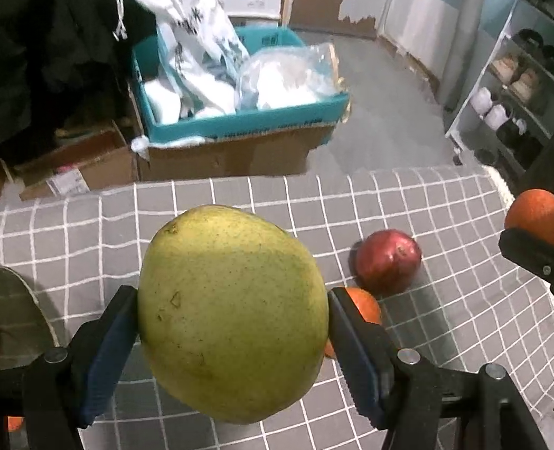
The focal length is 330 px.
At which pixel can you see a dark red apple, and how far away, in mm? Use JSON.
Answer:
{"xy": [387, 260], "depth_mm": 299}

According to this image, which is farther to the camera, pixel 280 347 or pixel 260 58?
pixel 260 58

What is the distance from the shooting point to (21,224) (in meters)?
0.261

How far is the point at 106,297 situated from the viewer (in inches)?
9.79

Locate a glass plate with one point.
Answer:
(16, 308)

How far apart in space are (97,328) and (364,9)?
1945mm

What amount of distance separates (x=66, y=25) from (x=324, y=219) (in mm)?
518

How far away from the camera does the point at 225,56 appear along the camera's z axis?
0.474m

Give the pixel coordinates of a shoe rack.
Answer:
(548,59)

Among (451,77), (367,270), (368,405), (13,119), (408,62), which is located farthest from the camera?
(408,62)

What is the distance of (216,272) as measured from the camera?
8.8cm

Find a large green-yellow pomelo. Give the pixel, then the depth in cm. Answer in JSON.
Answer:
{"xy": [233, 313], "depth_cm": 8.5}

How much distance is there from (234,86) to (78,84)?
28.9 cm

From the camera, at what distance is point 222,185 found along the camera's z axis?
0.339 meters

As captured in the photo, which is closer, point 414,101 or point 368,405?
point 368,405

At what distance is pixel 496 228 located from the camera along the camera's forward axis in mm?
420

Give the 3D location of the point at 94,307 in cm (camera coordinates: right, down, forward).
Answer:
(-15.5, 7.4, 24.2)

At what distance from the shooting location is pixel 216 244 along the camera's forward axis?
0.094 metres

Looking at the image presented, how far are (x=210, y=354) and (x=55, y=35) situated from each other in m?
0.585

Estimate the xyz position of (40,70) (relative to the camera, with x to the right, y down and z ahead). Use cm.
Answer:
(-41.6, -27.7, 41.6)

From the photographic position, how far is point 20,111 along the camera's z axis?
0.380 metres
